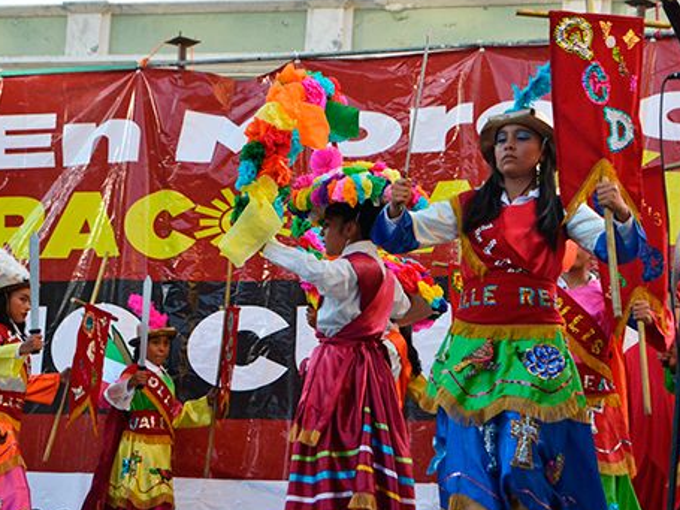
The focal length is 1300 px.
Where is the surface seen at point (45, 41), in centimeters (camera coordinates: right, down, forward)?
(-265, -192, 1164)

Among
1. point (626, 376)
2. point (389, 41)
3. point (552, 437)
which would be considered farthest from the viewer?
point (389, 41)

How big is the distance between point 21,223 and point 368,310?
2760mm

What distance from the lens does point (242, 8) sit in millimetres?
11251

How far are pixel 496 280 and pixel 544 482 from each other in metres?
0.70

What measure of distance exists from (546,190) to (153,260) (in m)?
2.95

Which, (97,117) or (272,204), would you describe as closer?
(272,204)

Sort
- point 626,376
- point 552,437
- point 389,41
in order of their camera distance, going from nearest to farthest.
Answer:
point 552,437
point 626,376
point 389,41

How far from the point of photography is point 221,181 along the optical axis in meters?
6.96

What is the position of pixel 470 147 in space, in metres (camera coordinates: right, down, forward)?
(0.67, -0.55, 6.70)

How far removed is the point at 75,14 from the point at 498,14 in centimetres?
381

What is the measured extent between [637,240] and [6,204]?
401 centimetres

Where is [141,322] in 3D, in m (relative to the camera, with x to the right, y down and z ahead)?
(-1.02, 0.35, 6.66)

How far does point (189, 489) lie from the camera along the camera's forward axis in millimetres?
6715

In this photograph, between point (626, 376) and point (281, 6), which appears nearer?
point (626, 376)

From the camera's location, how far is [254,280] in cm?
690

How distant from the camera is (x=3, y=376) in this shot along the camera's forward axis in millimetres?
6331

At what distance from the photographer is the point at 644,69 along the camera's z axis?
6.56 metres

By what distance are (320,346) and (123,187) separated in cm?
221

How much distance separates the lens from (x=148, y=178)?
7.03m

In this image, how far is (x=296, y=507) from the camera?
4954 mm

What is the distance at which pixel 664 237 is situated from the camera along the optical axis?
522 centimetres
